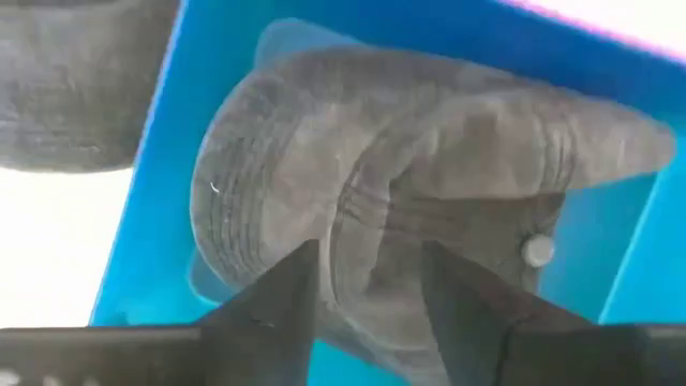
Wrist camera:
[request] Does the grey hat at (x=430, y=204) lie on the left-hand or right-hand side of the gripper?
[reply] Right!
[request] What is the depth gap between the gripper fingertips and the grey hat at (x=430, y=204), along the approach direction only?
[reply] Approx. 4.5 centimeters.
